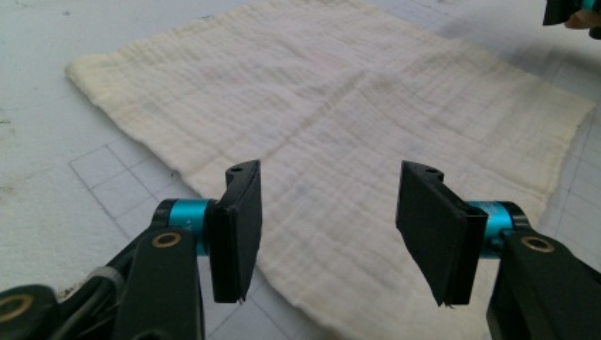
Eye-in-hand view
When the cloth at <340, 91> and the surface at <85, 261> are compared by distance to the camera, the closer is the surface at <85, 261>.
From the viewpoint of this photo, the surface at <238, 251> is 8 centimeters away.
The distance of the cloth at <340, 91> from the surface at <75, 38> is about 22 centimeters.
